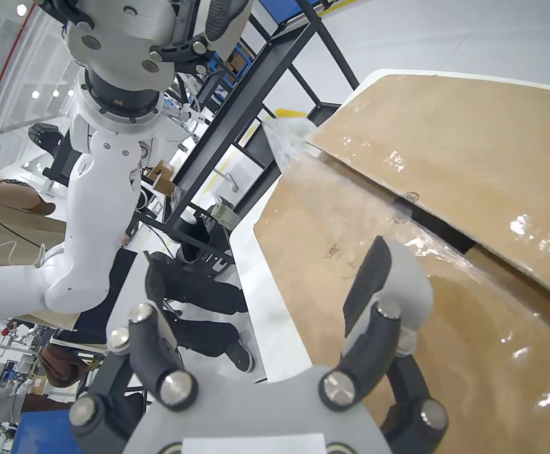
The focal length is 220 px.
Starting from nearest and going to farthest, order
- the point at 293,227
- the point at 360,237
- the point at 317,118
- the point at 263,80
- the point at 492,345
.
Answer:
the point at 492,345 < the point at 360,237 < the point at 293,227 < the point at 263,80 < the point at 317,118

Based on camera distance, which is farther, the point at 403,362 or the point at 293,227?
the point at 293,227

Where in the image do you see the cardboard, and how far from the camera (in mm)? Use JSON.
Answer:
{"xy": [438, 144], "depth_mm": 148}

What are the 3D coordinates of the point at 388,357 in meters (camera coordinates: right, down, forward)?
(0.034, 0.040, 0.065)

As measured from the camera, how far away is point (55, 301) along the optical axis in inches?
13.47

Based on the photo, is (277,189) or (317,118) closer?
(277,189)

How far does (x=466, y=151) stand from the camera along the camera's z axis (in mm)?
134

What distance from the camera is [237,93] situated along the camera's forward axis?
0.851 metres

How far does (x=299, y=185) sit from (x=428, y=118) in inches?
5.00

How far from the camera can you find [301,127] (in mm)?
262

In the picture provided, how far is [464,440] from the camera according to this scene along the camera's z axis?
0.085 m

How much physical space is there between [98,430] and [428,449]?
0.296ft

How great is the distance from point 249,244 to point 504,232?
20.50 inches

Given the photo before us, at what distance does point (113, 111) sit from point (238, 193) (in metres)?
1.873

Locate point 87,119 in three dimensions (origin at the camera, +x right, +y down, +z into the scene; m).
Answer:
(-0.193, -0.110, 0.209)

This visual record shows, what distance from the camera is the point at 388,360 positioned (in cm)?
6.4

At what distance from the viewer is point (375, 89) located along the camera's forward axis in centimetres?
24.6

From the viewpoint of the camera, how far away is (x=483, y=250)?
107 millimetres
